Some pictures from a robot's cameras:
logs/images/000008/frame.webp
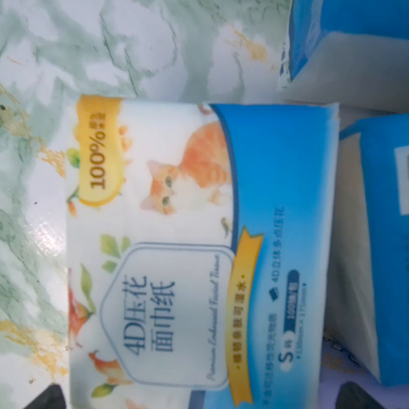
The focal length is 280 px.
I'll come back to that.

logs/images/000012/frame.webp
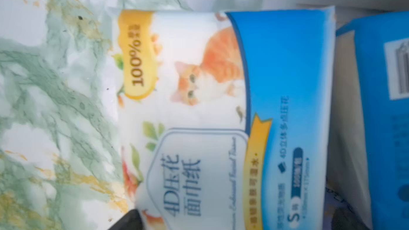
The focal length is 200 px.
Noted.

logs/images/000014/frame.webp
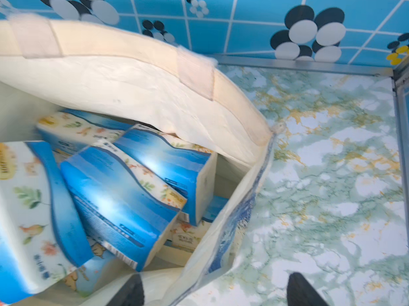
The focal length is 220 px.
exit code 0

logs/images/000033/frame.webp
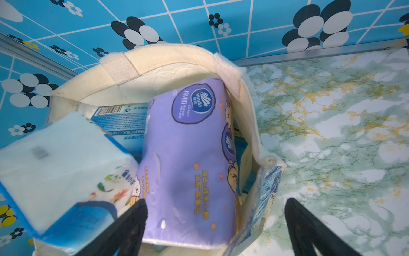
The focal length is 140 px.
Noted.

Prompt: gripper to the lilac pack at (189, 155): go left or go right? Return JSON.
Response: {"estimate": "left"}

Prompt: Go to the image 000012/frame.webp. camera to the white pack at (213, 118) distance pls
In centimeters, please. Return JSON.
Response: {"estimate_cm": 7.6}

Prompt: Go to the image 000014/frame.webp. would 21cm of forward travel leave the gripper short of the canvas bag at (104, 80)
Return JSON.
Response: {"estimate": false}

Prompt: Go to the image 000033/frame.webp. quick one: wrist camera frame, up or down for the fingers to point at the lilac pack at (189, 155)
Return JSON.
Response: {"estimate": "up"}

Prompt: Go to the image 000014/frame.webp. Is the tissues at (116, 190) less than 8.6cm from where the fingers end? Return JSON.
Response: {"estimate": false}

